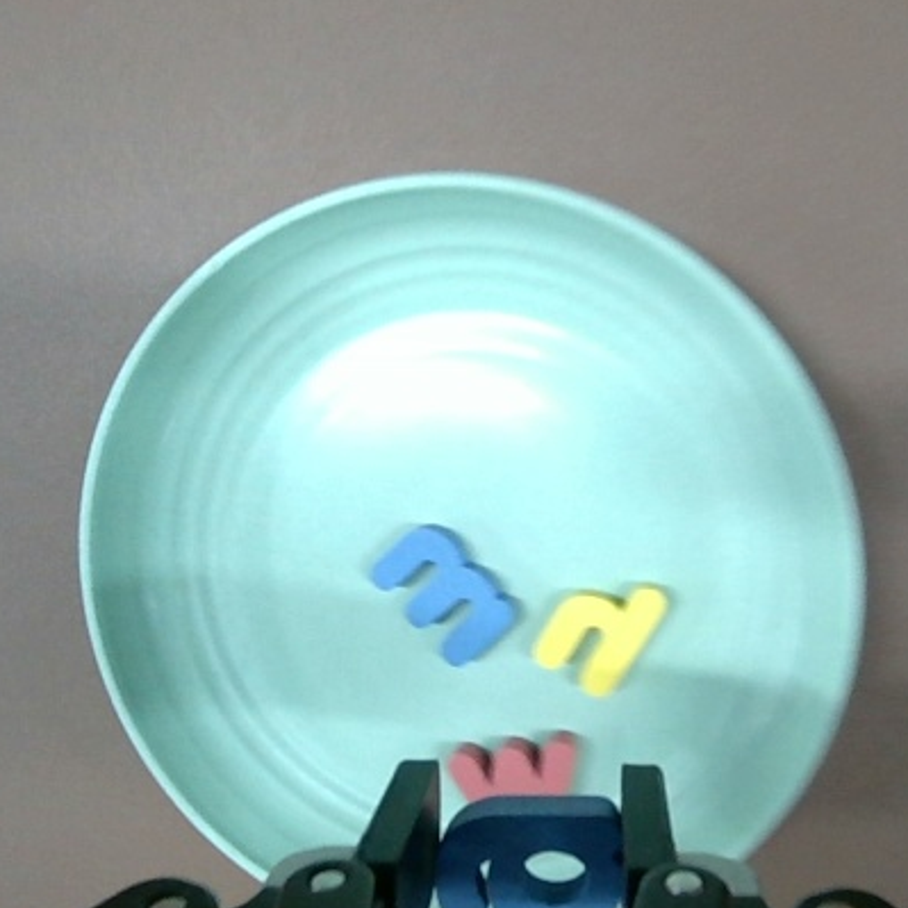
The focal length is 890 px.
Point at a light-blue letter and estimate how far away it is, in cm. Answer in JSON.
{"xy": [444, 590], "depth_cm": 23.7}
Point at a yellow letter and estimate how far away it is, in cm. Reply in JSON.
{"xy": [606, 629], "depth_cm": 23.6}
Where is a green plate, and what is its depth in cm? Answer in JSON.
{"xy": [258, 406], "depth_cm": 23.9}
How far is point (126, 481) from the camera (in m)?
0.23
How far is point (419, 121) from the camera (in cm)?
23.0
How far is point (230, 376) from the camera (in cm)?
23.4
